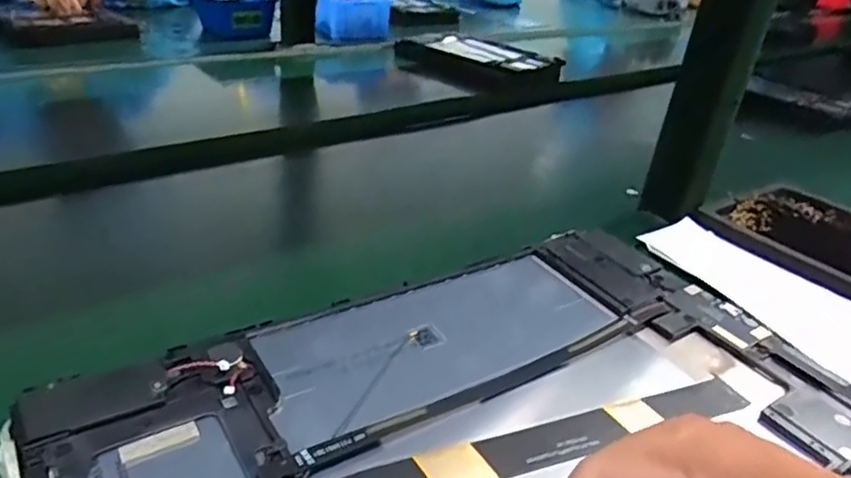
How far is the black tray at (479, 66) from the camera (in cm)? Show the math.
Edges: (394, 43), (558, 81)
Real size ≈ 26.9 cm
Apparent size = √((558 − 394)² + (81 − 43)²) = 168 px
Focal length ≈ 630 px
Distance = focal length × real size / apparent size = 630 × 26.9 / 168 = 100.9 cm
